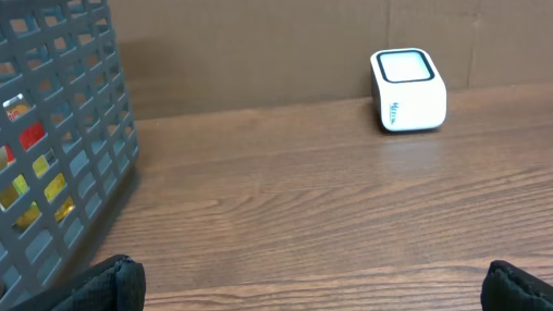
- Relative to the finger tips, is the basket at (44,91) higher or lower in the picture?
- Higher.
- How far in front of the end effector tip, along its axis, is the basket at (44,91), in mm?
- 178 mm.
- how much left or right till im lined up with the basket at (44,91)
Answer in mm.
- Left by 195 mm.
